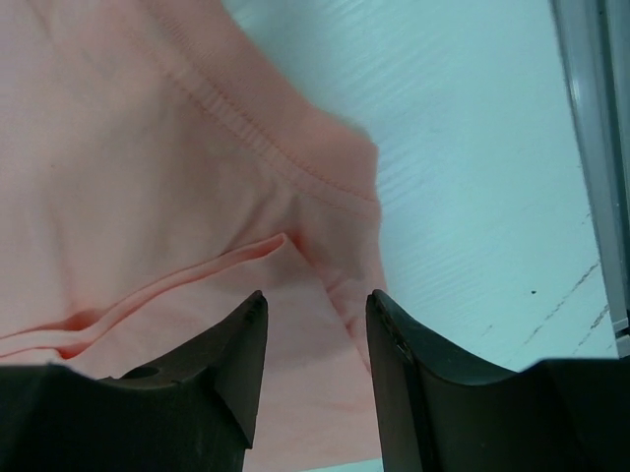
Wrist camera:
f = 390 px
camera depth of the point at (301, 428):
220 millimeters
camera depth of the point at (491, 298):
192 millimeters
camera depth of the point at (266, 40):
124 millimeters
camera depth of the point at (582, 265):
188 millimeters
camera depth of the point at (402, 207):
160 millimeters
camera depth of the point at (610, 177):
165 millimeters
